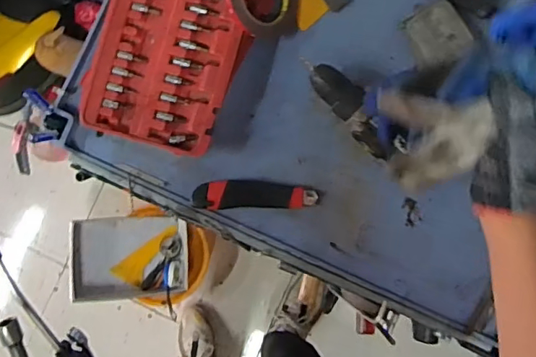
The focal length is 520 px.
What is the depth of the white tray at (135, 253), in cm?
137.3
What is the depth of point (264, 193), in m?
0.667
